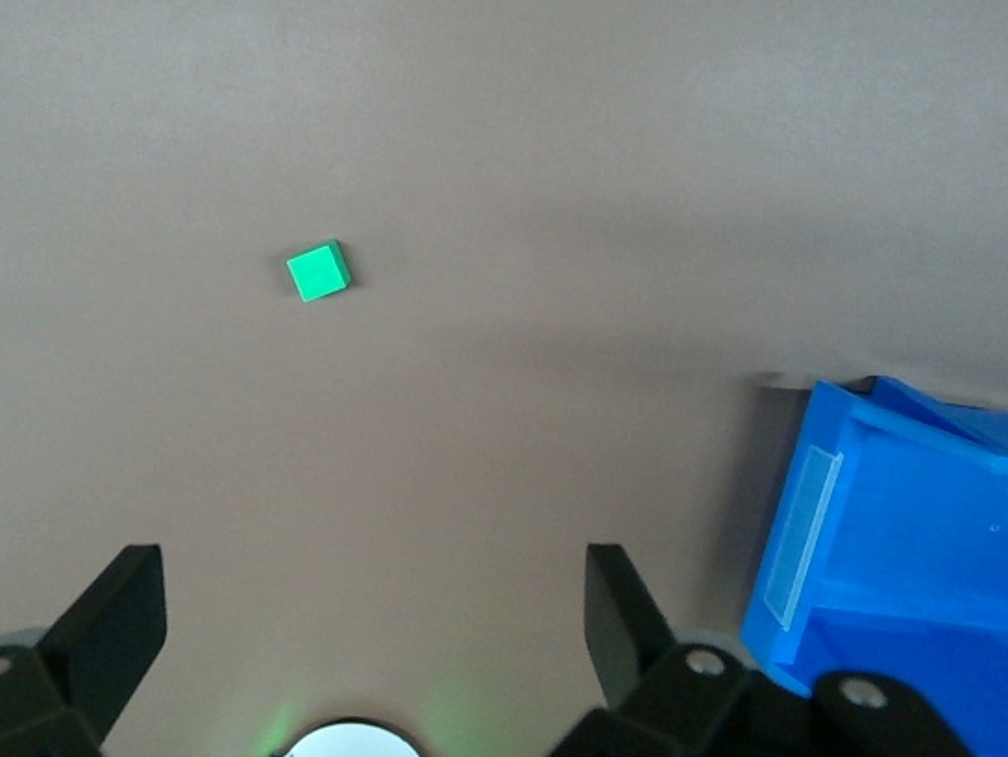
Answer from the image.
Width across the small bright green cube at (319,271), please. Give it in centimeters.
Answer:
4.0 centimeters
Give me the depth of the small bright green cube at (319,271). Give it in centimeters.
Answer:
53.8 centimeters
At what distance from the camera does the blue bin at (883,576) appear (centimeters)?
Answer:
61.7 centimeters
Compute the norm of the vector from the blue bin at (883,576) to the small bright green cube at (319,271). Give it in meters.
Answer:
0.549 meters
